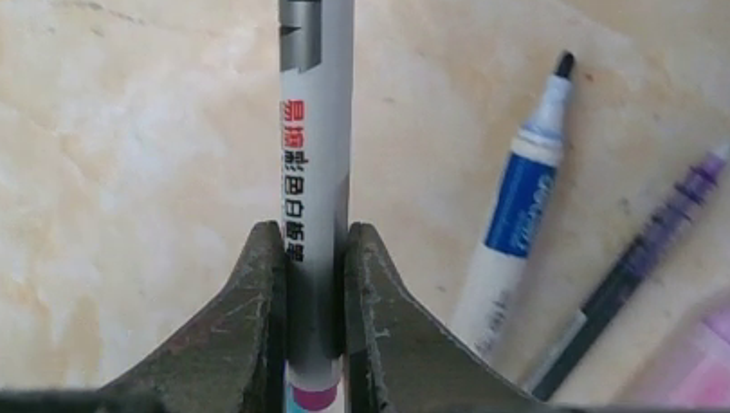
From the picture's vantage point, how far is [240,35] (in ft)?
0.777

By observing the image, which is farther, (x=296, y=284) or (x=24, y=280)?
(x=24, y=280)

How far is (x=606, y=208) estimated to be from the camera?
9.08 inches

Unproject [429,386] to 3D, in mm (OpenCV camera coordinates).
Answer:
(6, 17, 78)

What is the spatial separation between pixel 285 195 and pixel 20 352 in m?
0.189

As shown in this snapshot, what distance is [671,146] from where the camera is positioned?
0.224 metres

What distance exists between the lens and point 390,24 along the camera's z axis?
0.753ft

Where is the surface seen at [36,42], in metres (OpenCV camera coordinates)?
(-0.107, -0.053, 0.247)

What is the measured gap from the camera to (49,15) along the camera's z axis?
0.245 metres

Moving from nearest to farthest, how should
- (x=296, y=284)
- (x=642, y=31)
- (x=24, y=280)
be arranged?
1. (x=296, y=284)
2. (x=642, y=31)
3. (x=24, y=280)

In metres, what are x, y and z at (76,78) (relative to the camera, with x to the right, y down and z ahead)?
(-0.094, -0.042, 0.247)

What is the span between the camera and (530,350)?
24.1 cm

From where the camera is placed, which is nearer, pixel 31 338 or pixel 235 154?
pixel 235 154

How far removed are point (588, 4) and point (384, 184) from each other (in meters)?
0.079

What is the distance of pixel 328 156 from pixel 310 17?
22 millimetres

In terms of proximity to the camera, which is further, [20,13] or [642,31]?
[20,13]

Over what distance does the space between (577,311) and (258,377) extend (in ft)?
0.564

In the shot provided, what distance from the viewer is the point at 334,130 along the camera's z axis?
0.112 m

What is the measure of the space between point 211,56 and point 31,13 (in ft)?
0.207

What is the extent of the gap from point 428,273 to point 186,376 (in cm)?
16.6

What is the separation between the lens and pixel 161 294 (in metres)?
0.257

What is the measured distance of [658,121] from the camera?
224mm

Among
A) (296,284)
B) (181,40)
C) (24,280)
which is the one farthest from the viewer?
(24,280)
